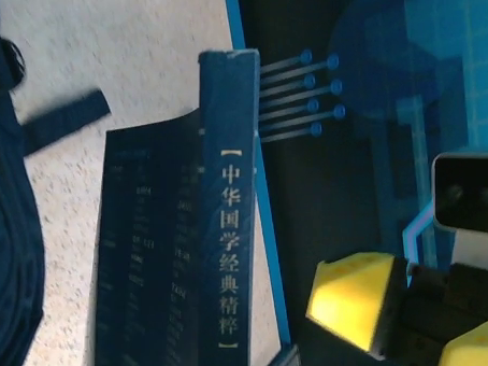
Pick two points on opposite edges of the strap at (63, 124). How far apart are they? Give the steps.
Real size ≈ 2.1 cm
Opposite edges: (56, 109), (68, 134)
Size in pixels = √((68 − 56)² + (134 − 109)²) = 28 px
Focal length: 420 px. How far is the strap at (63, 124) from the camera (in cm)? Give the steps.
Depth = focal length × real size / size in pixels = 420 × 2.1 / 28 = 31.5 cm
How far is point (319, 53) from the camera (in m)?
0.63
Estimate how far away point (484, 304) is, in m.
0.21
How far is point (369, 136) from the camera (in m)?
0.63
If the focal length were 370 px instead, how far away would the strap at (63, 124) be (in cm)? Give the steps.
Depth = focal length × real size / size in pixels = 370 × 2.1 / 28 = 27.8 cm
